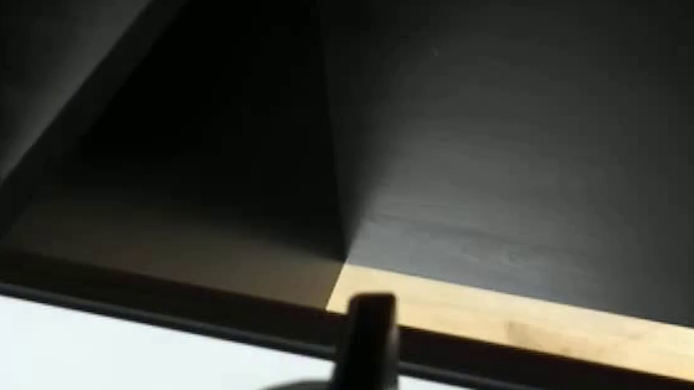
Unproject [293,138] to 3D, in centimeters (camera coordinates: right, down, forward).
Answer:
(-3.5, -3.9, 64.5)

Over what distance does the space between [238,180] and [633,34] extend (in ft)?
0.890

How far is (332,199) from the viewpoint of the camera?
753mm

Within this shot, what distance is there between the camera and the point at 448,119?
0.682m

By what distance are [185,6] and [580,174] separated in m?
0.338

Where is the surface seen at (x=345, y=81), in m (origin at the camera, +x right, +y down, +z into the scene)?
(0.001, -0.084, 0.684)

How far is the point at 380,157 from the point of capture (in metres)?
0.729

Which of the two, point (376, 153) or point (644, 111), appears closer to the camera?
point (644, 111)

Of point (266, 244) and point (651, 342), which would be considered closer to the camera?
point (266, 244)

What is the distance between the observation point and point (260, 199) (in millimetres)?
605

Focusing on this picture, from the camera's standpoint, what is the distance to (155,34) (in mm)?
451

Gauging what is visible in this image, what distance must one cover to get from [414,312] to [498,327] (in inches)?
3.10

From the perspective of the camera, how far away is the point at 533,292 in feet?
2.580

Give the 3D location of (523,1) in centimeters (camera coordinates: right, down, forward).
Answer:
(11.6, -12.7, 59.4)

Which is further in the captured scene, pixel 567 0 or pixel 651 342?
pixel 651 342

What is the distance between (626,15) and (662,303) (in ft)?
0.932

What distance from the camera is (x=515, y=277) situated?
780 millimetres

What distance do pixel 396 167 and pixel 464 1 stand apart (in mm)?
167

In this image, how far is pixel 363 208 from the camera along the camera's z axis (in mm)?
777

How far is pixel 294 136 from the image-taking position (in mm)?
644

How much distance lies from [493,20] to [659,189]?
0.185 meters
